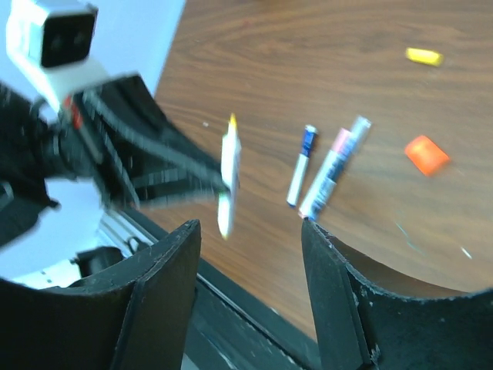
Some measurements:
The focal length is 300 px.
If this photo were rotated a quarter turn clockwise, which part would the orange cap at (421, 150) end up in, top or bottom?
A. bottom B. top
A.
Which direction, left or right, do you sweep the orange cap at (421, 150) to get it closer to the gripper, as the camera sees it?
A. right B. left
B.
